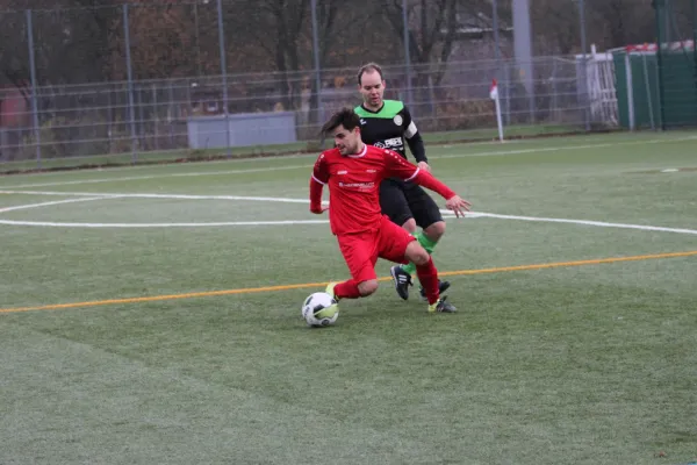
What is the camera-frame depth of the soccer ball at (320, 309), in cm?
1606.2
